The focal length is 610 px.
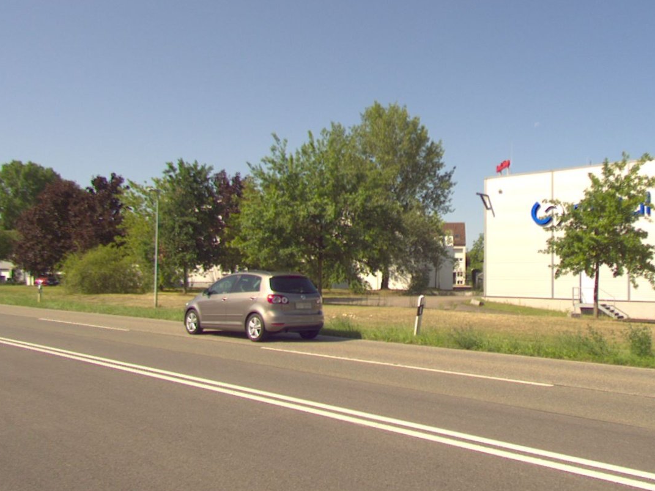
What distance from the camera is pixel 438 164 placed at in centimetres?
5940

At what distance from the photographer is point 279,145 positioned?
27.9 meters

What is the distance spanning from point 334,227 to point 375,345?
15.5m

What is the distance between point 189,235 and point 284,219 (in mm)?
13342

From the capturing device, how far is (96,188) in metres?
56.0

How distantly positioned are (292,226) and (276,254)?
2240 millimetres

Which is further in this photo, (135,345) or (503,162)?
(503,162)

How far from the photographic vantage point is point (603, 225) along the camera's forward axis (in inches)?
742

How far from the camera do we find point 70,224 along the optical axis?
6152cm

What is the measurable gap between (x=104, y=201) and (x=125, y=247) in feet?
25.4

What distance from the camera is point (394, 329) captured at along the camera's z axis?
48.4 ft

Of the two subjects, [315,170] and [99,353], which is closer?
[99,353]

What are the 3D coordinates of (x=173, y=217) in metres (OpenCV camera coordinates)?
(-9.48, -1.68, 39.36)

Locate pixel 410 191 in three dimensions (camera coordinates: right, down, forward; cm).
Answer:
(768, -483, 5529)

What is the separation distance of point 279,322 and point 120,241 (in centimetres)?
4069

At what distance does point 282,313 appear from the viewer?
12981 mm

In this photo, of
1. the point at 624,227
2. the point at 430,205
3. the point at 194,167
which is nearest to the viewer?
the point at 624,227

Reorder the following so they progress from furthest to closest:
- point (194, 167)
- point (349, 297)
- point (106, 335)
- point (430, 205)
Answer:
point (430, 205), point (194, 167), point (106, 335), point (349, 297)

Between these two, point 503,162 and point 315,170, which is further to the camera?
point 503,162

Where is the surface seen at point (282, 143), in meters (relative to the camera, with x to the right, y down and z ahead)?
(-1.97, -4.47, 28.13)

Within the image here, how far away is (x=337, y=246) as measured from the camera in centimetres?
2787

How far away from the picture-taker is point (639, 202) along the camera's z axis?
58.9ft

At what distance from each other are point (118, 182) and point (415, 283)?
28.0 m
